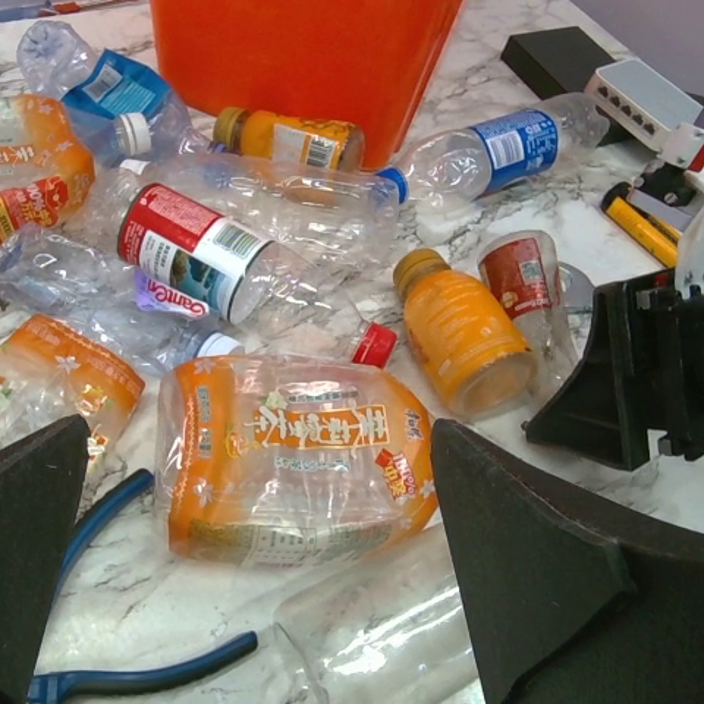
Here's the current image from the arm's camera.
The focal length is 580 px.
Give me the side offset to the orange bin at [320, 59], measured from the fingertips. Report lengths in centimetres. 3.4 cm to the right or so.
How far past the fingertips, in the pointing direction, is the orange bin, in centimetres? 37.5 cm forward.
